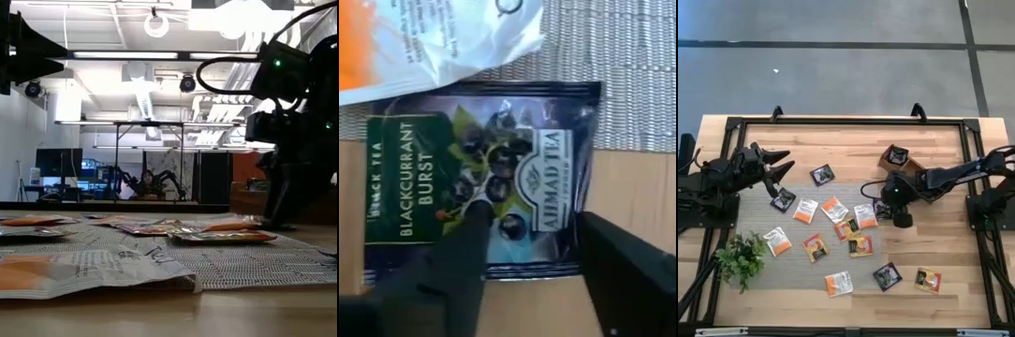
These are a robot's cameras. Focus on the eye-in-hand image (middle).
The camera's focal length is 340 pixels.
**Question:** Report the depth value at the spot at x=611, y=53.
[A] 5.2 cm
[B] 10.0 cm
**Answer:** [B] 10.0 cm

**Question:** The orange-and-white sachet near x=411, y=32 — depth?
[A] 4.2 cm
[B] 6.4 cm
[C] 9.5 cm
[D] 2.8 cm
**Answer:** [C] 9.5 cm

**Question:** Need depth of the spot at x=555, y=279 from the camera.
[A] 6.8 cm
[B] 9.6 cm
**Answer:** [B] 9.6 cm

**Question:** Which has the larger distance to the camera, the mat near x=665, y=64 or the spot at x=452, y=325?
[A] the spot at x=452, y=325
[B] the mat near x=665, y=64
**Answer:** [B] the mat near x=665, y=64

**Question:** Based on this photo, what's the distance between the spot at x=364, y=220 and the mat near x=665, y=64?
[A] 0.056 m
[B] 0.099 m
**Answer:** [B] 0.099 m

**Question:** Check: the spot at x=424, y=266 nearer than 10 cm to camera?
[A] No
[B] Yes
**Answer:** [B] Yes

